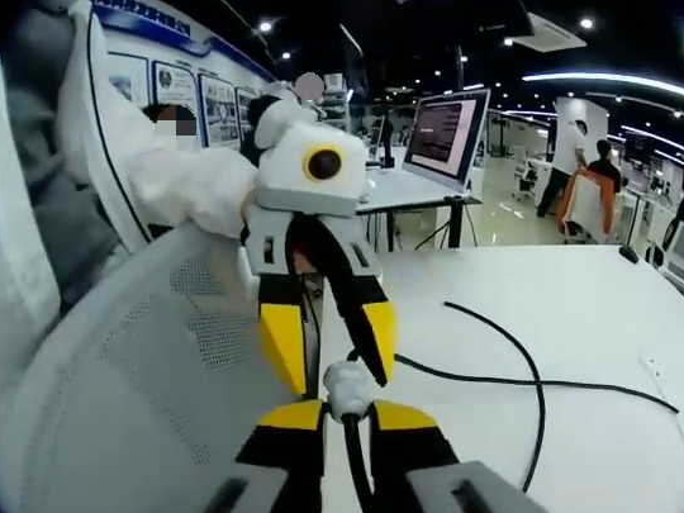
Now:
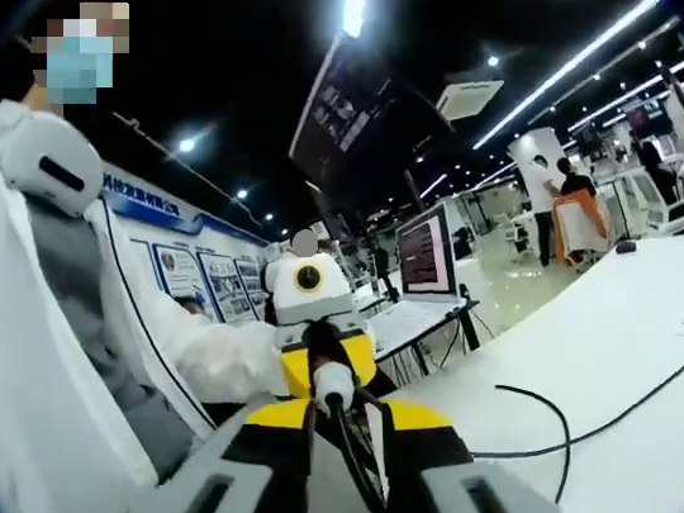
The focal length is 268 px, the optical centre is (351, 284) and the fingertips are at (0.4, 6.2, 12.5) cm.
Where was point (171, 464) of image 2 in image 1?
[74, 269]
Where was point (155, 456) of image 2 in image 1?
[58, 263]
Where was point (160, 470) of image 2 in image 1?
[60, 280]
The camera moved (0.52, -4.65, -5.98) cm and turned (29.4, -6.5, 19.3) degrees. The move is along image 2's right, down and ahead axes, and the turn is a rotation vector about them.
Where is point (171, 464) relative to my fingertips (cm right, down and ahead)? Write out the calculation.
Match in image 1: (74, 269)
Lens distortion: too large to triangulate
Depth by eye ≈ 16.5 cm
Right of the camera ≈ -16.9 cm
Down from the camera ≈ 16.9 cm
From the fingertips = (right, down, depth) - fingertips = (-16.9, 16.9, 16.5) - (0.4, 6.2, 12.5) = (-17.3, 10.7, 4.0) cm
Between the fingers? no
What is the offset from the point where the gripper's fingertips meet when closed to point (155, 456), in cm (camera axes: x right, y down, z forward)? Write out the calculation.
Match in image 1: (58, 263)
Lens distortion: too large to triangulate
Depth by eye ≈ 15.3 cm
Right of the camera ≈ -17.7 cm
Down from the camera ≈ 15.5 cm
From the fingertips = (right, down, depth) - fingertips = (-17.7, 15.5, 15.3) - (0.4, 6.2, 12.5) = (-18.1, 9.3, 2.8) cm
Between the fingers? no
